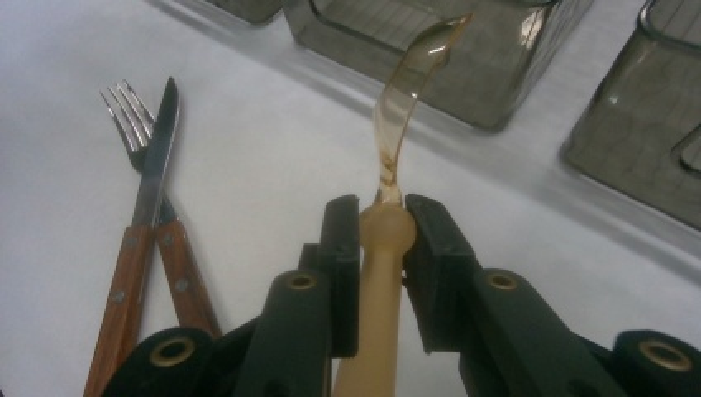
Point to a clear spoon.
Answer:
[394,139]

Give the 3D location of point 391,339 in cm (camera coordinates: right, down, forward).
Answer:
(0.9, 3.1, 8.0)

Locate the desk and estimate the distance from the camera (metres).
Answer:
(273, 139), 0.209 metres

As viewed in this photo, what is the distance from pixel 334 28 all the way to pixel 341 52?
0.64 inches

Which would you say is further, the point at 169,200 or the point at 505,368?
the point at 169,200

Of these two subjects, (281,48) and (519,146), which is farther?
(281,48)

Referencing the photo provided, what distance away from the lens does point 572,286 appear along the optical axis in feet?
0.498

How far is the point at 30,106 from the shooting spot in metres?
0.252

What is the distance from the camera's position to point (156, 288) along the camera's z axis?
0.177 metres

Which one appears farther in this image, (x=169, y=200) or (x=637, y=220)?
(x=169, y=200)

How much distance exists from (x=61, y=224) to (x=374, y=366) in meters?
0.215

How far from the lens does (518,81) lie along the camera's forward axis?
6.16 inches

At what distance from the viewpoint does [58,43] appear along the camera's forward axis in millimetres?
280

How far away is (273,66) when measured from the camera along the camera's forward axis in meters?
0.235

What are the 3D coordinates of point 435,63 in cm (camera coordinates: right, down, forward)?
(3.3, -5.2, 13.9)

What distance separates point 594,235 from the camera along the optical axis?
0.160 meters

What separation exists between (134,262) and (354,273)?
148mm

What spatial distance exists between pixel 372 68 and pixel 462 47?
6.5cm

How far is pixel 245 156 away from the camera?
20.6 cm
